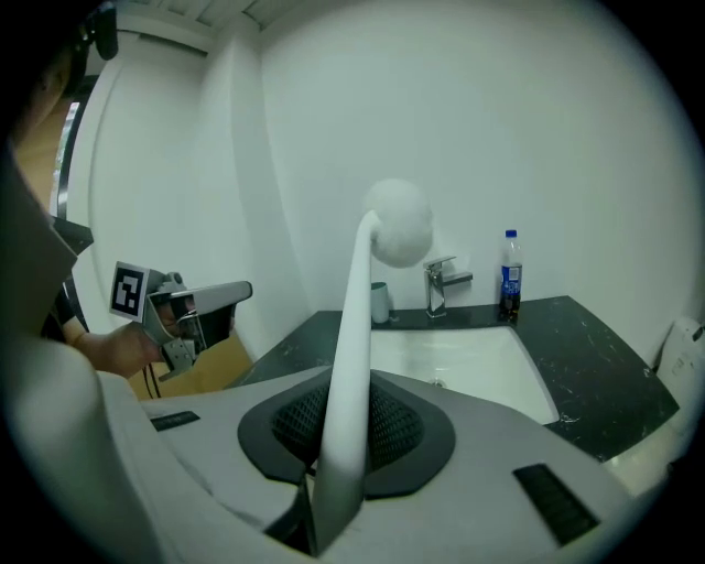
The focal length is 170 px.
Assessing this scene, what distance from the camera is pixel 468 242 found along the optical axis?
1.736 ft

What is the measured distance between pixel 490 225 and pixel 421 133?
42.4 centimetres

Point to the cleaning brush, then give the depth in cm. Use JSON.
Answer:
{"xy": [356, 321], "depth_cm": 10.9}

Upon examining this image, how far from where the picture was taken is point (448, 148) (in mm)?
458

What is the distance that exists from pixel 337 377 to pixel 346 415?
0.02 m

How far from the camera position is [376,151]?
0.55 metres

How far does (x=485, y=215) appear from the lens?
482 mm

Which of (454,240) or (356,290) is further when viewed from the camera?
(454,240)

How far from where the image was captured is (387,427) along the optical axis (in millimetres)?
66

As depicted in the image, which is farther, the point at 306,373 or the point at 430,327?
the point at 430,327

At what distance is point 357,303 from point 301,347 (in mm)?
513

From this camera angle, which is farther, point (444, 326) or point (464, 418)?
point (444, 326)

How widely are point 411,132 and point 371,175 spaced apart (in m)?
0.23

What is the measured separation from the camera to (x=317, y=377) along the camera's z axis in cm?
8.8

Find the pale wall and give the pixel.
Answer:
[530, 132]

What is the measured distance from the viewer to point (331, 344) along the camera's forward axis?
53.3cm

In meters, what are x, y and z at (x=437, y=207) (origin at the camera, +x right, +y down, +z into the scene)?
(0.303, -0.269, 0.535)

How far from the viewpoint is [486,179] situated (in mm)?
442

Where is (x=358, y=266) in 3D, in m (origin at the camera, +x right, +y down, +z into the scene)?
(0.004, -0.013, 0.136)
